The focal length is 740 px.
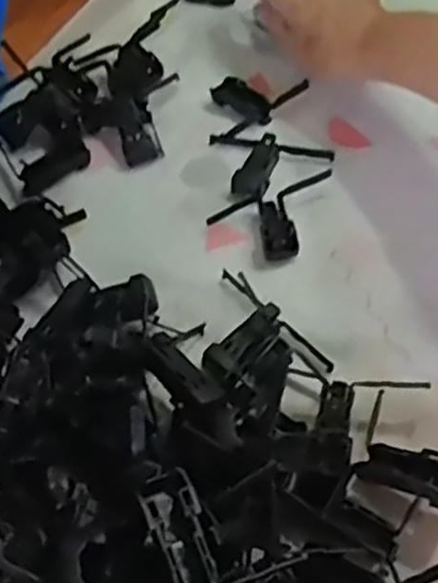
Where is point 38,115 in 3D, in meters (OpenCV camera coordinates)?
(-0.125, -0.122, 0.515)

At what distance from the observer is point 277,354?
15.17 inches

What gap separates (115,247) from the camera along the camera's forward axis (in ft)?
1.448

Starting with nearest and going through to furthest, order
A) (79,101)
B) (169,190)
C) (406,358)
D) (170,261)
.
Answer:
(406,358) < (170,261) < (169,190) < (79,101)

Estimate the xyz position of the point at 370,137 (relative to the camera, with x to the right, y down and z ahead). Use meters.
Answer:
(0.102, -0.104, 0.493)

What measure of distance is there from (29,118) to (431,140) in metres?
0.274

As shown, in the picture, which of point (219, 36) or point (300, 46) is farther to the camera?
point (219, 36)

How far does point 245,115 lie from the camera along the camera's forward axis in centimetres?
50.8

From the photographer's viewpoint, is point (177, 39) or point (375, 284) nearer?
point (375, 284)

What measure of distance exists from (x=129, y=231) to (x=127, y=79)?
146mm

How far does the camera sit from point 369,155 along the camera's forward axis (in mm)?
482

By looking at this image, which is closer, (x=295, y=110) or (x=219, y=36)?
(x=295, y=110)

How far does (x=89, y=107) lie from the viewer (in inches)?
20.36

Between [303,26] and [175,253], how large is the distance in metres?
0.180

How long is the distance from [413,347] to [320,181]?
0.133 metres

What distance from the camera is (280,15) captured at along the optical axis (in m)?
0.508

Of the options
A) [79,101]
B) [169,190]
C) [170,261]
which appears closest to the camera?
[170,261]

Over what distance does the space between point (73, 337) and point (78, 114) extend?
207 millimetres

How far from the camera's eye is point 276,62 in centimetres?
54.4

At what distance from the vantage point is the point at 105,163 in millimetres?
497

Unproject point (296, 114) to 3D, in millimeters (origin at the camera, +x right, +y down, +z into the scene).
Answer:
(54, -125, 514)

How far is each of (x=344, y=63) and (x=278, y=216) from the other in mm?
113

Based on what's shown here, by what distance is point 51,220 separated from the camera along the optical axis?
46.1 centimetres
